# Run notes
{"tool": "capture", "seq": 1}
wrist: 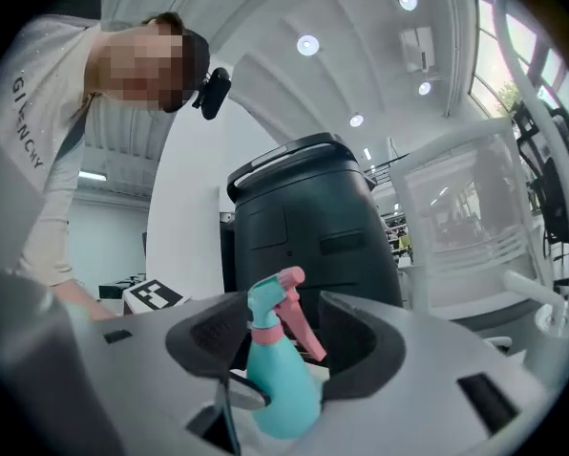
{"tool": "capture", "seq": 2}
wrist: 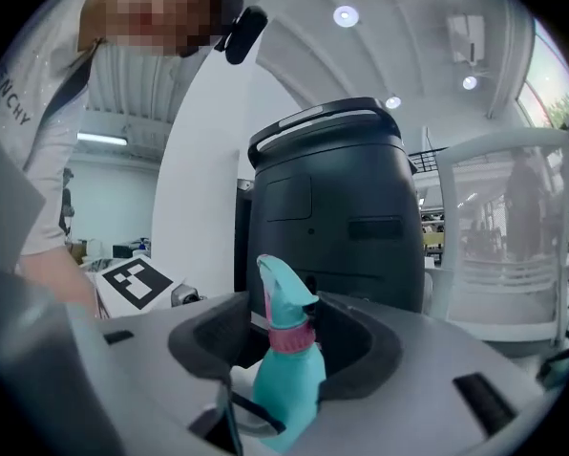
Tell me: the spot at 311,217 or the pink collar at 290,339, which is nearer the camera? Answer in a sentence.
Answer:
That would be the pink collar at 290,339.
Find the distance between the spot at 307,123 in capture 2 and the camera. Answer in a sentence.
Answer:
The camera is 0.380 m from the spot at 307,123 in capture 2.
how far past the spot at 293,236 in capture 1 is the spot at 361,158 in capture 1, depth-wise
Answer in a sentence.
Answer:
The spot at 361,158 in capture 1 is farther by 4.998 m.
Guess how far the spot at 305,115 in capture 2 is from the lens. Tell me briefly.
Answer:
0.307 m, roughly.
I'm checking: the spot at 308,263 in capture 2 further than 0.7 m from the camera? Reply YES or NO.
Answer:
NO.
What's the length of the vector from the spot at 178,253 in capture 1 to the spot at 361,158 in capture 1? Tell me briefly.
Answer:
Estimated: 6.917 m.
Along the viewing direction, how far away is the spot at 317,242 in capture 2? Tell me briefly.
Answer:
About 0.339 m from the camera.
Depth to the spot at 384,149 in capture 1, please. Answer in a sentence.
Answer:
The depth is 4.857 m.
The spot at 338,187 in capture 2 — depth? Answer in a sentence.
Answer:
It's 0.324 m away.
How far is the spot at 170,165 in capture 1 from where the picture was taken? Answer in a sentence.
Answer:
I'd estimate 0.392 m.
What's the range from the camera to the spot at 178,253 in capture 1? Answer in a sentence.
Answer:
The spot at 178,253 in capture 1 sits about 0.368 m away.
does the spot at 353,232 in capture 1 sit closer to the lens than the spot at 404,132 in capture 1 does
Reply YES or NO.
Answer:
YES.
